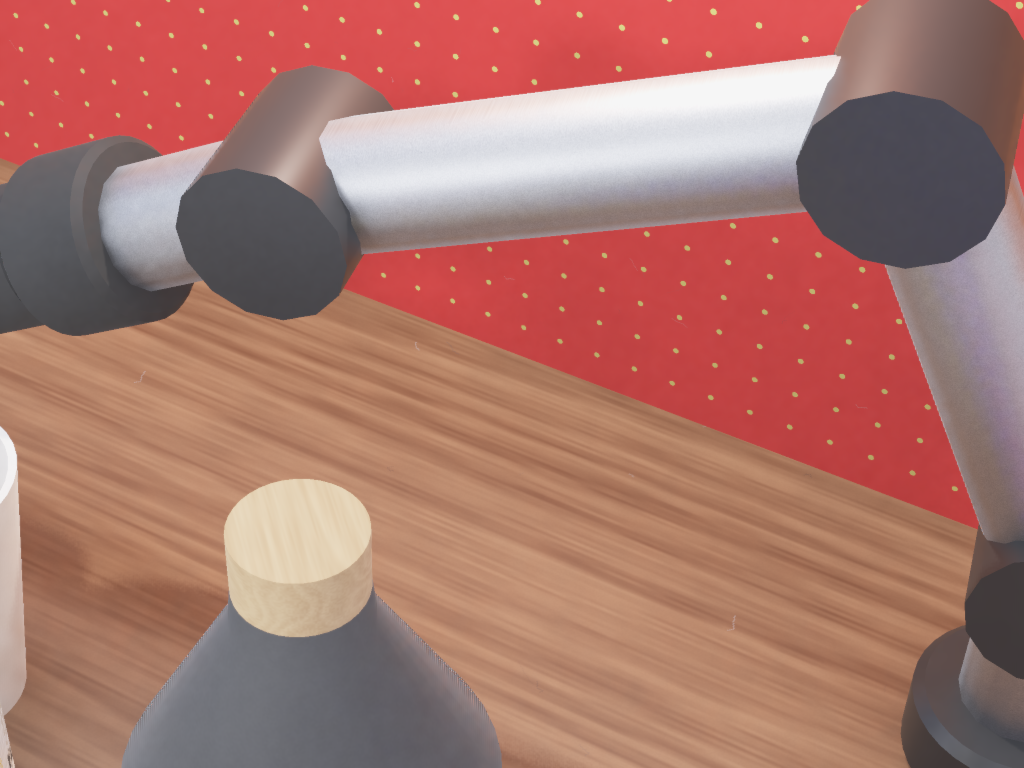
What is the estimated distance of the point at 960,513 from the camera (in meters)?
0.84

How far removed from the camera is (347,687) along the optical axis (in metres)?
0.41

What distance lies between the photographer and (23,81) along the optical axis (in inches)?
38.80

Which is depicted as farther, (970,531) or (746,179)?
(970,531)

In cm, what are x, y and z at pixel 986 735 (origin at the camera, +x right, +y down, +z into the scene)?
(17.4, 12.9, 71.5)

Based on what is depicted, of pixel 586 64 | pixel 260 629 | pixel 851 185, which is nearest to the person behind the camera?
pixel 260 629

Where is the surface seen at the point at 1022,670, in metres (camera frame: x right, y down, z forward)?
(0.177, 0.099, 0.676)

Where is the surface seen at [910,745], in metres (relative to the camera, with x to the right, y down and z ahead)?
(0.151, 0.137, 0.739)

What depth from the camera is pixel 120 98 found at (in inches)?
37.67

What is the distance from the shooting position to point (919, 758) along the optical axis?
733 mm

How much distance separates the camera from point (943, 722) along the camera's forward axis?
0.72 m

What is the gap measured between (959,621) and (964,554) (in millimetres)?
39

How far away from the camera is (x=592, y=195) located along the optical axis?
611mm

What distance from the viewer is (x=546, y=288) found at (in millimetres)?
888

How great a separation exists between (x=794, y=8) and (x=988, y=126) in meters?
0.20

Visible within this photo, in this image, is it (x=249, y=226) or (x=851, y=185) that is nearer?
(x=851, y=185)

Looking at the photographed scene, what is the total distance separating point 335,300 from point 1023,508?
1.334 feet

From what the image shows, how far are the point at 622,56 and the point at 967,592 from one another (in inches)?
10.38

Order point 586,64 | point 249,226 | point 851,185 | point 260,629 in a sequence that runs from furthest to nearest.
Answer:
point 586,64 → point 249,226 → point 851,185 → point 260,629

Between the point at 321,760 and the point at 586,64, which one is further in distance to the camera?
the point at 586,64

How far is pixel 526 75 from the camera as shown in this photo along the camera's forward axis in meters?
0.82

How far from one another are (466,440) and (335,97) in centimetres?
25.0

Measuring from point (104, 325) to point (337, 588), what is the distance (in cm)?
34.0
